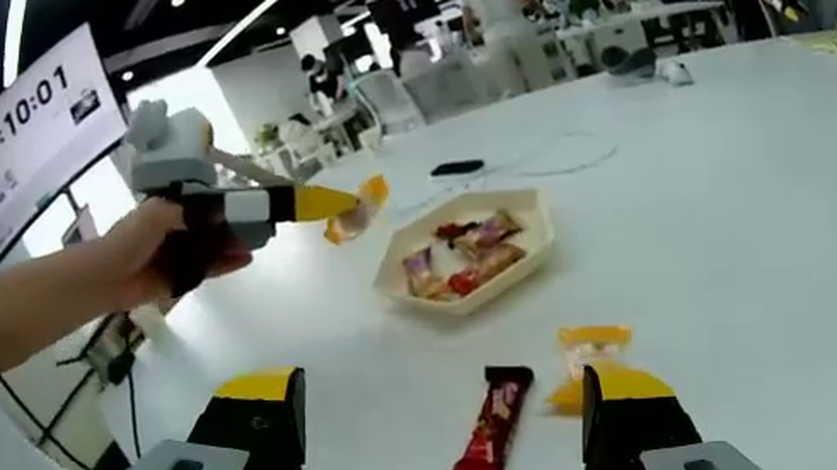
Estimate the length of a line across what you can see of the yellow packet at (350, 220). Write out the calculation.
Real size ≈ 6.2 cm
Edge pixels: (331, 241), (386, 183)
Size in the image = √((386 − 331)² + (241 − 183)²) = 80 px
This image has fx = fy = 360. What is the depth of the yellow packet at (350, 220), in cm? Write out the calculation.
Depth = focal length × real size ÷ size in the image = 360 × 6.2 ÷ 80 = 27.9 cm
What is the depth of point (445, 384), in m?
0.26
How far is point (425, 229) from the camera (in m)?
0.47
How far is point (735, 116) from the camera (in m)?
0.42
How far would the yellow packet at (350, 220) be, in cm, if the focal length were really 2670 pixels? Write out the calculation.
Depth = focal length × real size ÷ size in the image = 2670 × 6.2 ÷ 80 = 206.9 cm
